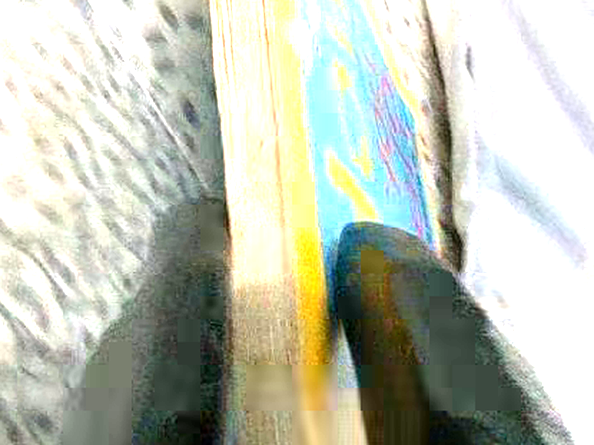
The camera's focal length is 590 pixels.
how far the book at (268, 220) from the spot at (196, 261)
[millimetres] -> 14 millimeters
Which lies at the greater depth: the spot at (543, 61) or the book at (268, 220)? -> The spot at (543, 61)
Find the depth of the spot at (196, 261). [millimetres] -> 80 millimeters
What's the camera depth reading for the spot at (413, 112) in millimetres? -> 268 millimeters
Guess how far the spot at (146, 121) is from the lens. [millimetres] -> 130 millimeters
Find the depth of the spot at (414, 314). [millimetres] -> 75 millimeters
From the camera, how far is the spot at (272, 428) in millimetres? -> 82 millimeters
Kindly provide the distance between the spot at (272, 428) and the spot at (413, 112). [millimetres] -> 210 millimeters
